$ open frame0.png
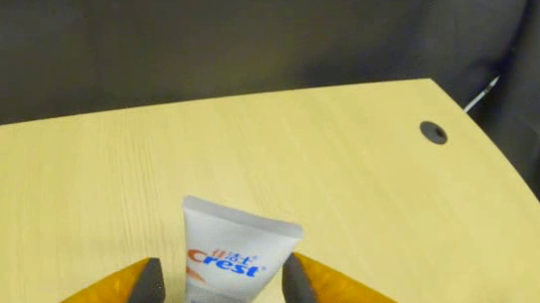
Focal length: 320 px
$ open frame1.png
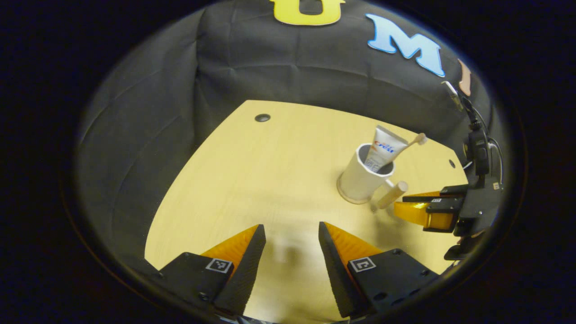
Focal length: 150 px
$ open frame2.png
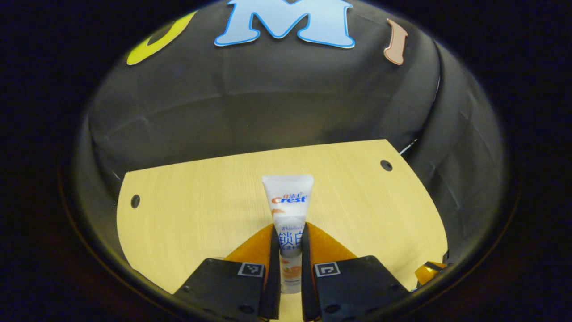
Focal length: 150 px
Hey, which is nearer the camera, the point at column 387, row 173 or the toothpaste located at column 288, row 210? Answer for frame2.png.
the toothpaste located at column 288, row 210

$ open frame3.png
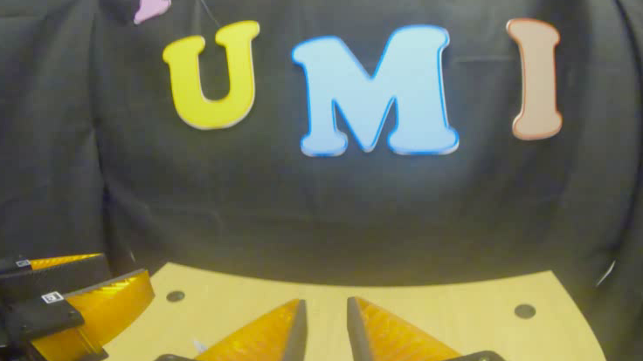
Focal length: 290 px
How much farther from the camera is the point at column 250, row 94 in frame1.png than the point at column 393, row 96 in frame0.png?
101 millimetres

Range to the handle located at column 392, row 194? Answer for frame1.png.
around 197 millimetres

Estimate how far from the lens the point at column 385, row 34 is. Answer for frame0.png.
around 497 millimetres

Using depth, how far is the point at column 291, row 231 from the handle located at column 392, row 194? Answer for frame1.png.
around 196 millimetres

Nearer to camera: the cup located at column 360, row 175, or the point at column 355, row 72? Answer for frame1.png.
the cup located at column 360, row 175

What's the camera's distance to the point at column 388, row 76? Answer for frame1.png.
around 347 millimetres

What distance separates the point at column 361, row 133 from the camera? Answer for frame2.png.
around 516 millimetres

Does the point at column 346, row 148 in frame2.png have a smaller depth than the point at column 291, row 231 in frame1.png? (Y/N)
N

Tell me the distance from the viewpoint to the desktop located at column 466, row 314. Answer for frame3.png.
around 498 millimetres

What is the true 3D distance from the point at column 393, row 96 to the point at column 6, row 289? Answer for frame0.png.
around 585 millimetres

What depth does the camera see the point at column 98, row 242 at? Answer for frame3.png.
around 758 millimetres

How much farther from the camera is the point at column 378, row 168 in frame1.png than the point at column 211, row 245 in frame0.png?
95 millimetres

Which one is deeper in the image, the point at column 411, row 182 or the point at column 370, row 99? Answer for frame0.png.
the point at column 370, row 99

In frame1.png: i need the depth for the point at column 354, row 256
around 72 millimetres

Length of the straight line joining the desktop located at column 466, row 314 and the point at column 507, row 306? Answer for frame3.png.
around 109 millimetres

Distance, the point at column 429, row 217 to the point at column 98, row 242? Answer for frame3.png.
around 1075 millimetres

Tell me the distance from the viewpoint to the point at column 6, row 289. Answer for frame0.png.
around 192 millimetres

